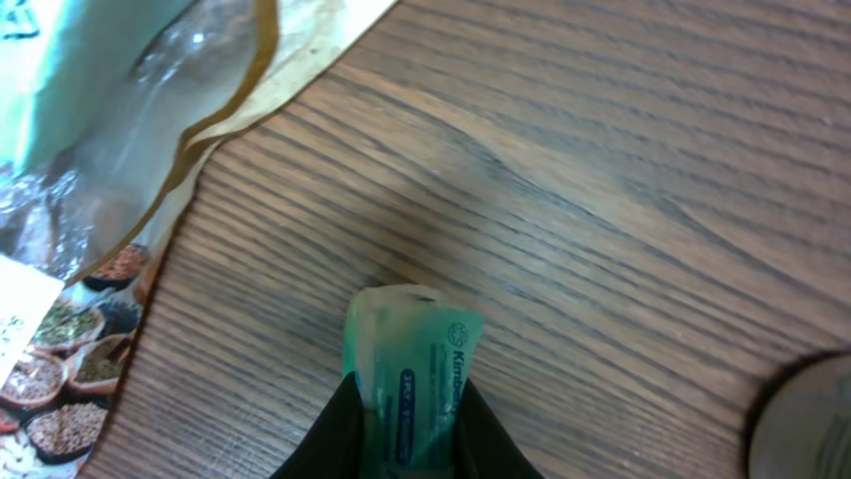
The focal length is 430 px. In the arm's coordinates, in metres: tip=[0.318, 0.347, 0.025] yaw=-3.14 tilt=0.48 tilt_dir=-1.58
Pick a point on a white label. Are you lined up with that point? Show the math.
White label: at (31, 290)
Where the gripper would land: (420, 395)
Gap right in the image: about -0.090 m
Gap up in the image: about 0.022 m
Image right, in the arm's axes = (cos(yaw), sin(yaw)) = (cos(-3.14), sin(-3.14)) = (-1.000, -0.002)
Image up, in the arm's axes = (-sin(yaw), cos(yaw)) = (0.002, -1.000)
Move = gap right * image right + gap up * image up = -0.090 * (-1.000, -0.002) + 0.022 * (0.002, -1.000) = (0.090, -0.022) m
New position = tip + move = (0.318, 0.347) + (0.090, -0.022) = (0.408, 0.325) m
Distance to move = sqrt(0.090^2 + (-0.022)^2) = 0.093 m
Lined up (within 0.02 m)? 0.093 >= 0.02, so no
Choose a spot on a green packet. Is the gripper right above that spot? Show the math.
Green packet: at (412, 337)
Where the gripper would land: (420, 395)
Gap right in the image: about -0.001 m
Gap up in the image: about 0.017 m
Image right, in the arm's axes = (cos(yaw), sin(yaw)) = (cos(-3.14), sin(-3.14)) = (-1.000, -0.002)
Image up, in the arm's axes = (-sin(yaw), cos(yaw)) = (0.002, -1.000)
Move = gap right * image right + gap up * image up = -0.001 * (-1.000, -0.002) + 0.017 * (0.002, -1.000) = (0.001, -0.017) m
New position = tip + move = (0.318, 0.347) + (0.001, -0.017) = (0.319, 0.330) m
Distance to move = sqrt(0.001^2 + (-0.017)^2) = 0.017 m
Lined up (within 0.02 m)? 0.017 < 0.02, so yes
